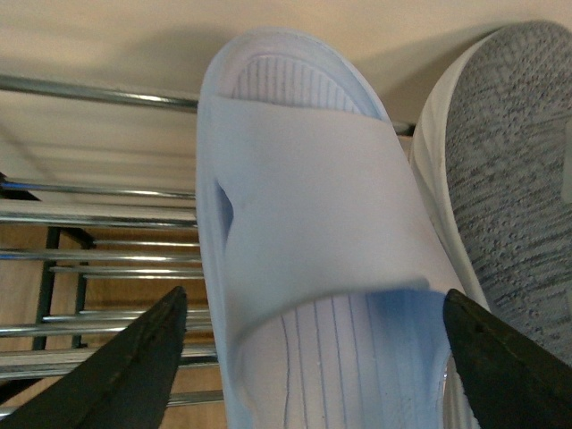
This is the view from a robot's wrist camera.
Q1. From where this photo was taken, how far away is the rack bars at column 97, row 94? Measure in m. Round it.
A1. 0.16m

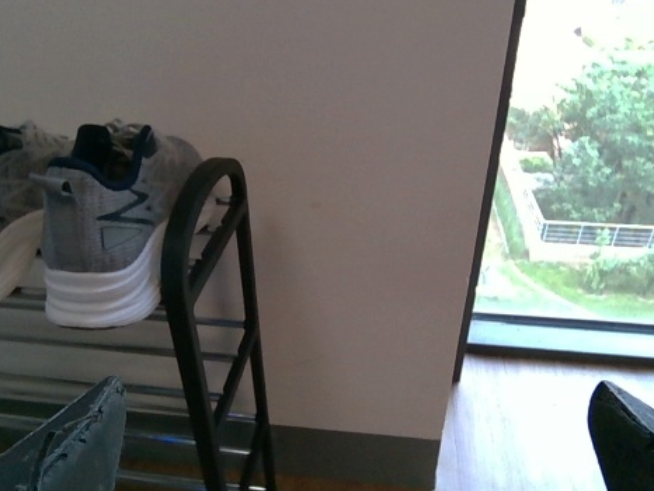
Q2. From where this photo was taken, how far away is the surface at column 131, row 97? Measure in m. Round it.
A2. 0.55m

